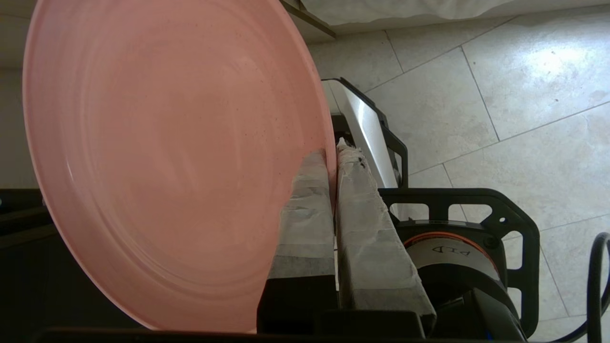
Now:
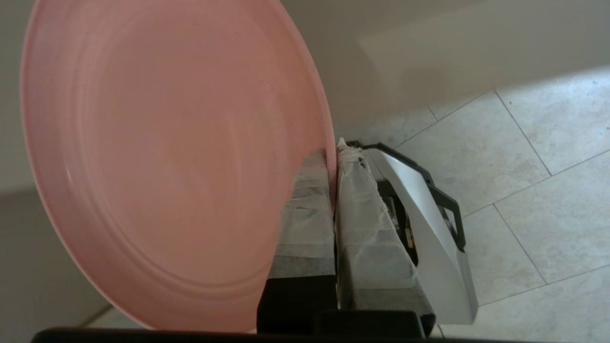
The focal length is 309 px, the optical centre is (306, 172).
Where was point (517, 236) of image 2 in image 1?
hidden
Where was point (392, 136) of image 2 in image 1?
[358, 83]
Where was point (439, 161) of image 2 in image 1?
[399, 115]
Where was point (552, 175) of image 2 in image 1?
[500, 141]
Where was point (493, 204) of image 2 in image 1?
[442, 163]
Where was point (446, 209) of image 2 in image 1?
[395, 154]
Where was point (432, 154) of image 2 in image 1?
[393, 106]
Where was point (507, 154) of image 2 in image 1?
[463, 114]
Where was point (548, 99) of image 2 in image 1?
[509, 64]
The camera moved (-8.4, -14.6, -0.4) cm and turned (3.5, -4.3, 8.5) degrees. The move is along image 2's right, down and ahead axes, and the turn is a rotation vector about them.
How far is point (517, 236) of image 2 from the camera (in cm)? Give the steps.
In image 1: hidden, so can't triangulate
Depth by eye ≈ 99.9 cm
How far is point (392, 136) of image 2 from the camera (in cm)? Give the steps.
In image 1: (358, 83)
Lens distortion: small
Corrected for the turn = (358, 83) rotated by (-3.5, 4.3, -8.5) degrees = (369, 94)
Disparity in y = 94 - 136 = -42 px
Pixels from centre = 94 - 172 = -78 px
Depth = (focal length × move down - pixels from centre × move ahead) / disparity = (309 × (-14.6) - (-78) × (-0.4)) / (-42) = (-4511.4 - 31.2) / (-42) = -4542.6 / (-42) = 108.2 cm
